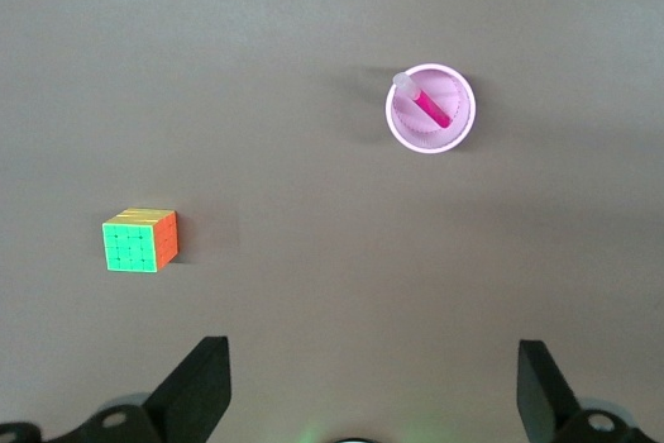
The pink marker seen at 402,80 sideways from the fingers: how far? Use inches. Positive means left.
-0.3

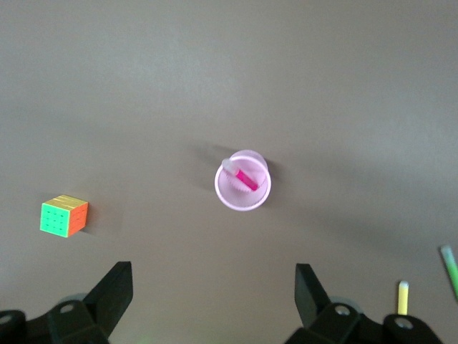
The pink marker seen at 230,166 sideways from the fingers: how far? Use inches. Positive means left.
-0.3

